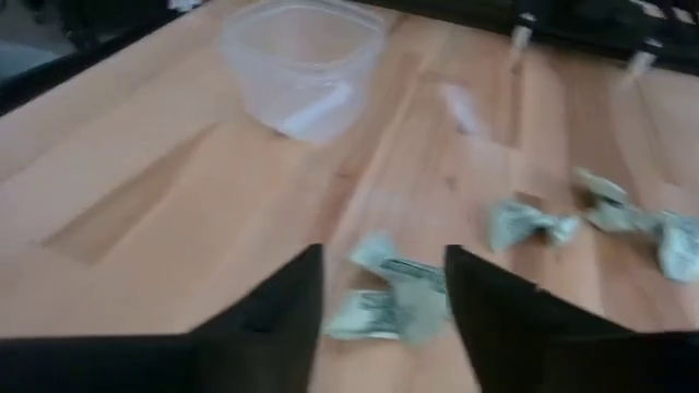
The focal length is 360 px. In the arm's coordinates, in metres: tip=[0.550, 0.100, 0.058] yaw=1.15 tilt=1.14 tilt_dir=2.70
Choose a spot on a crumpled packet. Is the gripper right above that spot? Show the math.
Crumpled packet: at (392, 297)
Where the gripper would land: (372, 335)
Error right in the picture ~ 0.009 m
Error up in the picture ~ 0.017 m
Picture right, in the arm's axes = (cos(yaw), sin(yaw)) = (cos(1.15), sin(1.15)) = (0.408, 0.913)
Picture up, in the arm's axes = (-sin(yaw), cos(yaw)) = (-0.913, 0.408)
Move = error right * picture right + error up * picture up = 0.009 * (0.408, 0.913) + 0.017 * (-0.913, 0.408) = (-0.012, 0.015) m
Target = tip + move = (0.550, 0.100) + (-0.012, 0.015) = (0.538, 0.115) m
Distance to move = sqrt((-0.012)**2 + 0.015**2) = 0.019 m
Lined up (within 0.02 m)? 0.019 < 0.02, so yes
